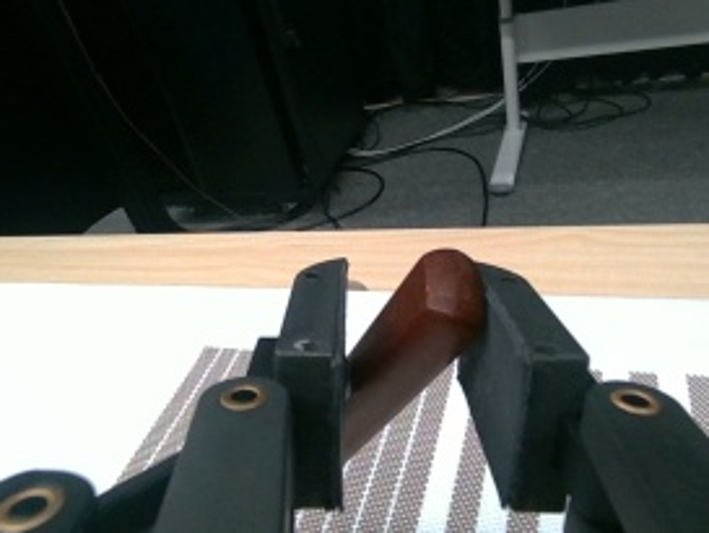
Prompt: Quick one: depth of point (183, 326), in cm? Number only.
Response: 35.9

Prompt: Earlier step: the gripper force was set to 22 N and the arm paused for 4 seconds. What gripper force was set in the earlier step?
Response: 22 N

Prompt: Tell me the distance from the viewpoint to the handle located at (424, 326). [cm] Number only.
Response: 9.1

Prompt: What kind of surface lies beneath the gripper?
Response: A white tabletop with a striped mat

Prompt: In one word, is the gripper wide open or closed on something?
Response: Closed

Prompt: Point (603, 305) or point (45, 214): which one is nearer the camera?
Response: point (603, 305)

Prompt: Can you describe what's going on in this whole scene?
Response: A black two-fingered gripper holds a reddish-brown, wooden-looking piece above a striped mat on a white surface with a light wood edge. Beyond the edge, there is a grey floor with loose black and white cables, a pale metal stand leg, and dark furniture or equipment.

